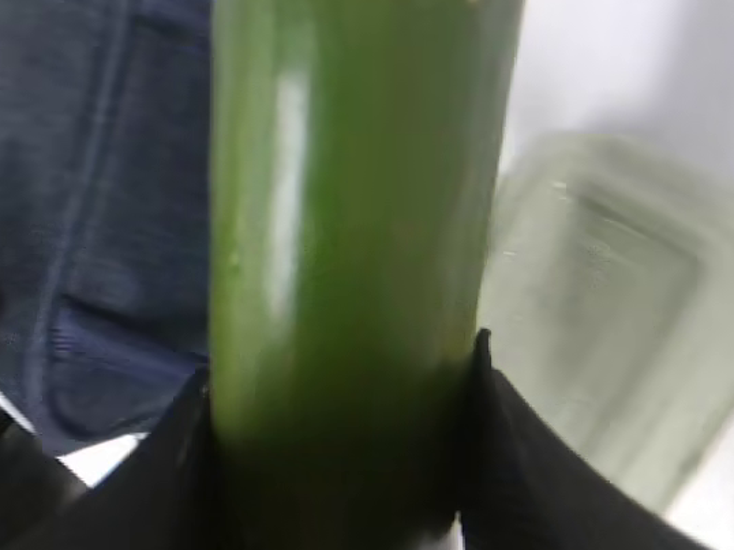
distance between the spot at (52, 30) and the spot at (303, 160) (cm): 18.4
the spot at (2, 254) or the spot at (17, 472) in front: spot at (2, 254)
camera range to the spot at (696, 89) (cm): 29.0
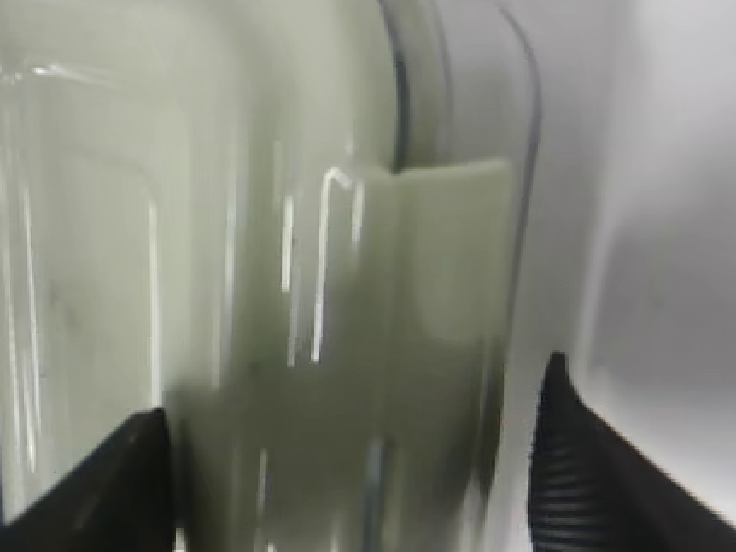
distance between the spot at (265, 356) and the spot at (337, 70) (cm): 3.6
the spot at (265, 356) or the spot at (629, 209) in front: spot at (265, 356)
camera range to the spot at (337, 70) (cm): 9.6
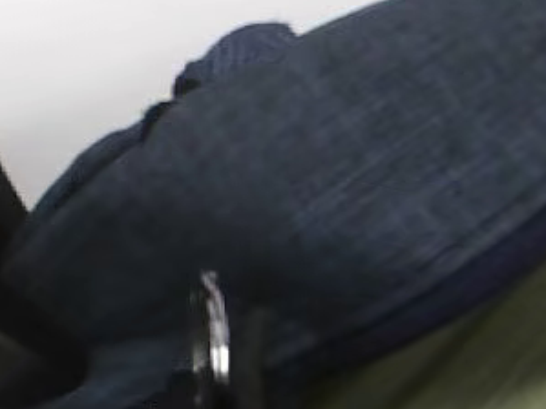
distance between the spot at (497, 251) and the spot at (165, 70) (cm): 30.8
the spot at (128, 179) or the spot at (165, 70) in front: spot at (128, 179)
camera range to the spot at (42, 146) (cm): 40.4
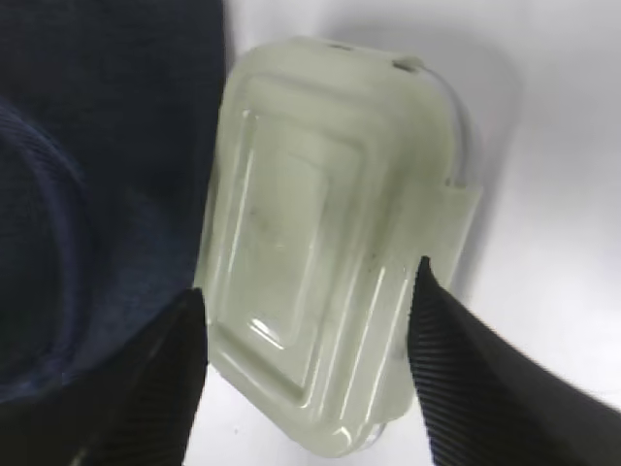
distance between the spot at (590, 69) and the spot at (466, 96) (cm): 4.2
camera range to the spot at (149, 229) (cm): 21.8
